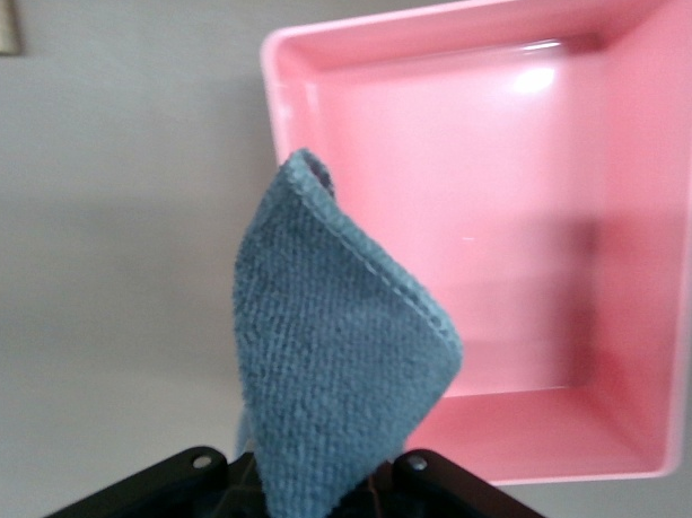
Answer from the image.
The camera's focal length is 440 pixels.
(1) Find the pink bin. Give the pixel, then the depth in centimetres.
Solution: 622,266, 33.0 cm
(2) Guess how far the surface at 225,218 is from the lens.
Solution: 37.7 cm.
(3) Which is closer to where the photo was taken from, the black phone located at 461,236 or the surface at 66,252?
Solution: This photo doesn't show any black phone.
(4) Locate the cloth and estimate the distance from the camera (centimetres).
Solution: 329,368, 9.3 cm
